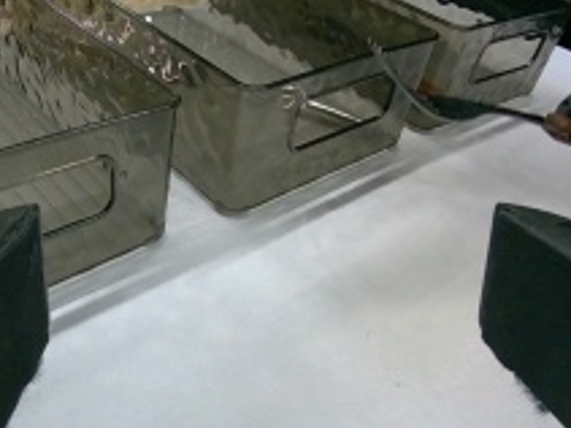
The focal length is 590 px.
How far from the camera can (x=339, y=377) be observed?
9.50 inches

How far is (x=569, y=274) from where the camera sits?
84mm

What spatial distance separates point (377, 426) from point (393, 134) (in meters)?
0.204

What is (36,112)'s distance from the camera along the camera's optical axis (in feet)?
1.129

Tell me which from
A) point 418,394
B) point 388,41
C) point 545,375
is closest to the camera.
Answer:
point 545,375

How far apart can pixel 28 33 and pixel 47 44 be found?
0.078 ft

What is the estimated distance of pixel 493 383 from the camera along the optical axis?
255 millimetres

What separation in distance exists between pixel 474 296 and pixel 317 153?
10.9 cm

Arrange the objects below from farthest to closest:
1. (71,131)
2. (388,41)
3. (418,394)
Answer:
(388,41) > (418,394) > (71,131)

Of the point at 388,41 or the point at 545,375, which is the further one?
the point at 388,41

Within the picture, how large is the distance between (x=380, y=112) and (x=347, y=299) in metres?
0.133

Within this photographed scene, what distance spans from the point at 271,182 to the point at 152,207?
7.3cm

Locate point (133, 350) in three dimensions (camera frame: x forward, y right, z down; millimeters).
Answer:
(231, -61, 54)

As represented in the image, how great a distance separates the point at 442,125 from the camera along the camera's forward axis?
16.87 inches

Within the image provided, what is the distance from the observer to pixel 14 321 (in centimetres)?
8.0

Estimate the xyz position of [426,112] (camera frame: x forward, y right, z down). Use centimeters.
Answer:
(39.7, 9.1, -6.7)

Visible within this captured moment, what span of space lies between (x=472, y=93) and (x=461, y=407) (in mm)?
254

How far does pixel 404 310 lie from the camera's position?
10.98 inches

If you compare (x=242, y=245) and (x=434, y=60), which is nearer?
(x=242, y=245)

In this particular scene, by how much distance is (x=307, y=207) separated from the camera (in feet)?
1.072

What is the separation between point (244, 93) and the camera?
0.259m

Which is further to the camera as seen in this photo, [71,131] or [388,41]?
[388,41]

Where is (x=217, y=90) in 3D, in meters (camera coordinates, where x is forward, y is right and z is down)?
(0.270, -0.032, -0.057)
